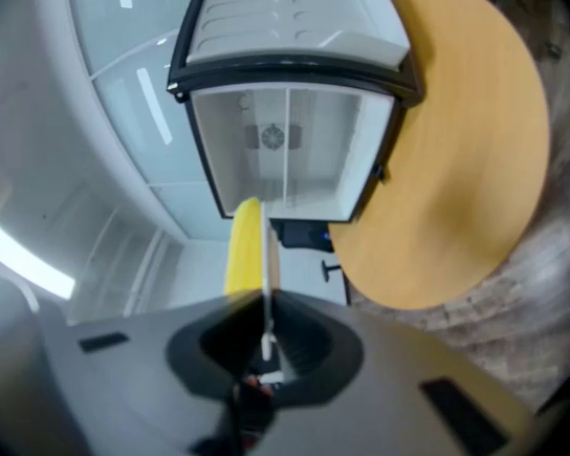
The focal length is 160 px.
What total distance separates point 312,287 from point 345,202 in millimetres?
1656

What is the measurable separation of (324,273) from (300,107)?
119.3 cm

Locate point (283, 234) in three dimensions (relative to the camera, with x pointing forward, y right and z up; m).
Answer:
(1.510, -0.014, -0.061)

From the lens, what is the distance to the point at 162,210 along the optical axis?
1.537m

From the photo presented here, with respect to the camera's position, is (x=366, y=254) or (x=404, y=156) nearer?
(x=404, y=156)

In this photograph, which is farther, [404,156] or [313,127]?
[313,127]

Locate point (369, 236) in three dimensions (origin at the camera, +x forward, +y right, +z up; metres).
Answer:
(0.447, 0.250, -0.027)

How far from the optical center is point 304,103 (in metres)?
0.387

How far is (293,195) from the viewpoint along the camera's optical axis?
0.557 metres

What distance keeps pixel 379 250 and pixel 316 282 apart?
1.693m

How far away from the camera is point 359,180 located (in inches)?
15.94

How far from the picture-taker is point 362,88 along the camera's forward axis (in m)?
0.213

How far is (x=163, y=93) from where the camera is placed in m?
0.592

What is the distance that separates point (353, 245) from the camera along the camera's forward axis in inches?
21.58

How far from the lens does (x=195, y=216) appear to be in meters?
1.650

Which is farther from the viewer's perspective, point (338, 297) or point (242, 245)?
point (338, 297)

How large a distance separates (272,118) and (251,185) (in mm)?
253

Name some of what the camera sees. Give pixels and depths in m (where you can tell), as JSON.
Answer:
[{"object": "corn", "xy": [244, 248], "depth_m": 0.144}, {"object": "plate", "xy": [266, 264]}]
